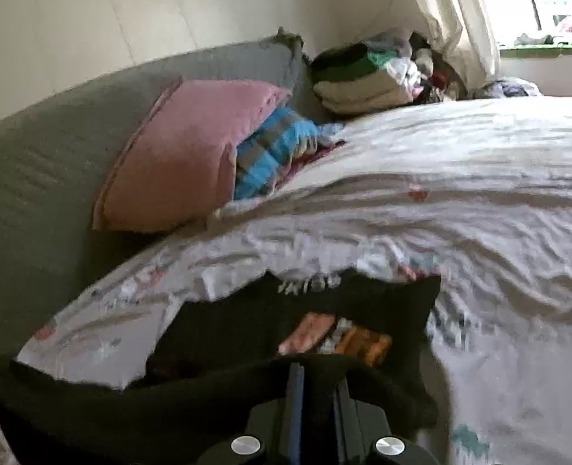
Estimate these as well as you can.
* **distant one of point (x=438, y=76), the garment at (x=295, y=312):** point (x=438, y=76)
* **point (x=485, y=319) camera range:** 34 cm
* **point (x=509, y=92) observed depth:** 187 cm
* **measured depth of point (x=555, y=99):** 114 cm
* **est. distance point (x=509, y=92) to the garment at (x=295, y=312):** 225 cm
* **measured depth of point (x=288, y=455):** 7 cm
